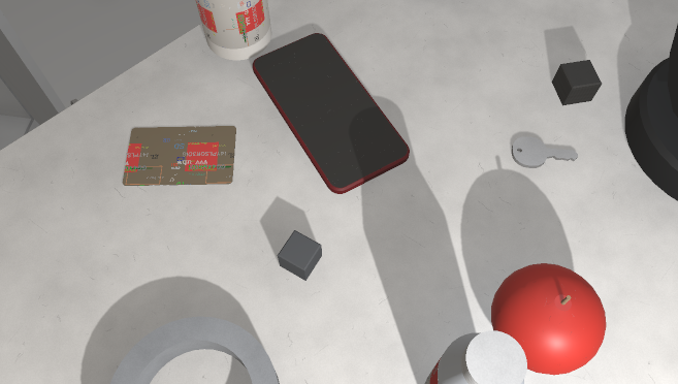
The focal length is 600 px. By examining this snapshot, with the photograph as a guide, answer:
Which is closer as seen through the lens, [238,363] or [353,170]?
[238,363]

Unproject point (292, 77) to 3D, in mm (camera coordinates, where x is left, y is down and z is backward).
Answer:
(39, -97, -508)

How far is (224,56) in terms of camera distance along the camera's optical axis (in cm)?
52.5

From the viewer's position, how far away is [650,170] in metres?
0.465

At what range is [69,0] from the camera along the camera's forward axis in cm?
166.3

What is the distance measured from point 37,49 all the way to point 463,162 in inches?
57.70

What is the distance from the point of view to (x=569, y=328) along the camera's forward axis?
35.7cm

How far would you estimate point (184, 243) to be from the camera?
446 mm

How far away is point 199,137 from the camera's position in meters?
0.488

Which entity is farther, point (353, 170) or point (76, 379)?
point (353, 170)

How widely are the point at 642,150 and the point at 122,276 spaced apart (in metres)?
0.401

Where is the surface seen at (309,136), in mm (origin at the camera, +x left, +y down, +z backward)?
(24, -44, -481)

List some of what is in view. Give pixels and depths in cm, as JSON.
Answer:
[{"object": "phone", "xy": [330, 113], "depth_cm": 49.1}, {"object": "block", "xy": [299, 255], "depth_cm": 41.8}, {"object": "card", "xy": [181, 156], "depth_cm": 48.0}]

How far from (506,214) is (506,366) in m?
0.178

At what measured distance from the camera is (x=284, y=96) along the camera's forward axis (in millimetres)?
499

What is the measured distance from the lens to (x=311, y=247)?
1.382 ft

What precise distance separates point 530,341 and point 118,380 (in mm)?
253

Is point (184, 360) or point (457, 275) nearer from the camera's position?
point (184, 360)
